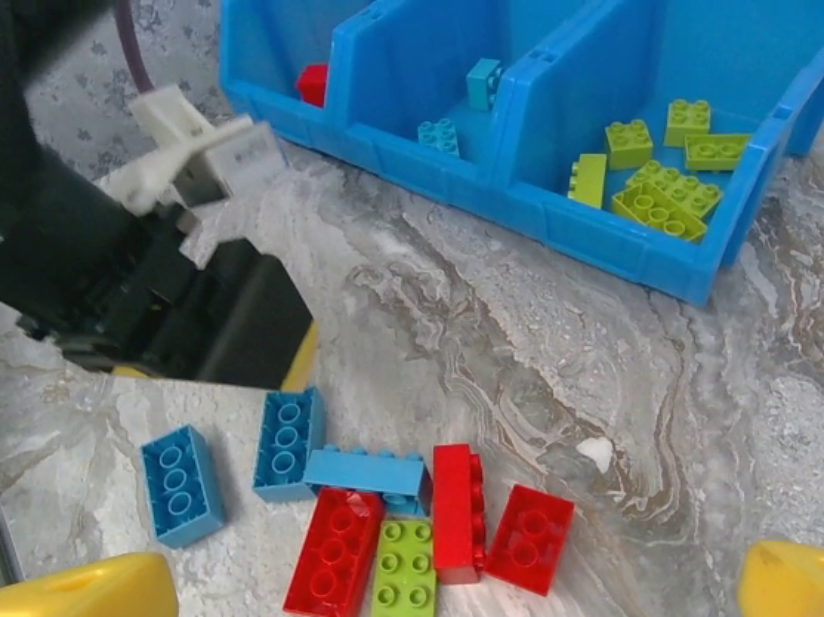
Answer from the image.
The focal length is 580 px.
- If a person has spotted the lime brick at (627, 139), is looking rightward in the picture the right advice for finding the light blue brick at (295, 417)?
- No.
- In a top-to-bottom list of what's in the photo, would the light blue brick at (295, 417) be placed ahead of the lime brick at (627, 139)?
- No.
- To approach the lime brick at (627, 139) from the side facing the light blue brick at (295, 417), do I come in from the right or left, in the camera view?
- Left.
